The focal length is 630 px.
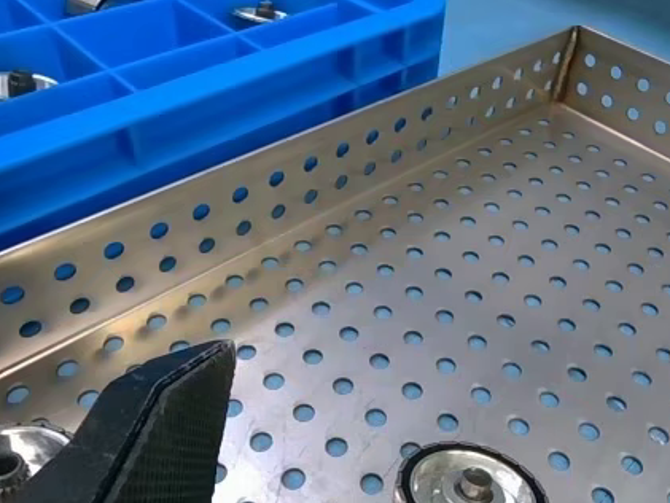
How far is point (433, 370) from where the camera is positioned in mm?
195

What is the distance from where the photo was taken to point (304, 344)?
0.20 meters

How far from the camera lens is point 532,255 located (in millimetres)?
235

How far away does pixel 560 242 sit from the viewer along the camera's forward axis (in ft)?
0.79

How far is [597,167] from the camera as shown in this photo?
27.9cm

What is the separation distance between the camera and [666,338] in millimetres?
204

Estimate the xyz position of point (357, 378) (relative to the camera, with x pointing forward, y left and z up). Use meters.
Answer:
(0.193, -0.007, -0.040)

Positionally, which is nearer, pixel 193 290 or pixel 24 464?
pixel 24 464

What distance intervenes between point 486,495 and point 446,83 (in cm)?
17.8

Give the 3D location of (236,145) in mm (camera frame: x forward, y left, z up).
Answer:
(229, 35, 37)

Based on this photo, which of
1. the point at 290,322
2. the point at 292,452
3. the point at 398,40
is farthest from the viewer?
the point at 398,40

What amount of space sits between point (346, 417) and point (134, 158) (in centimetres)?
10.5

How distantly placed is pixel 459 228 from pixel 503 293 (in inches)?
1.47

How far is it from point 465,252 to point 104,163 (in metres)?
0.13

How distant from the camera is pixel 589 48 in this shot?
0.30 m

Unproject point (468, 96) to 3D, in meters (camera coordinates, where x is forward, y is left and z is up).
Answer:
(0.277, -0.060, 0.068)

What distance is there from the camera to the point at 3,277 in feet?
0.59

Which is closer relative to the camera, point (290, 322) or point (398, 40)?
point (290, 322)

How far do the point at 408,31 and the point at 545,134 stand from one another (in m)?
0.09

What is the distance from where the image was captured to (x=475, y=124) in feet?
0.95

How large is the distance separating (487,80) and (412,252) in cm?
9.6

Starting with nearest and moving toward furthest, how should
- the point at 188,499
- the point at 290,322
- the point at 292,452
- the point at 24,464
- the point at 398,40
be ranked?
the point at 188,499, the point at 24,464, the point at 292,452, the point at 290,322, the point at 398,40

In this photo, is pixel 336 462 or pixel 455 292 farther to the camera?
pixel 455 292
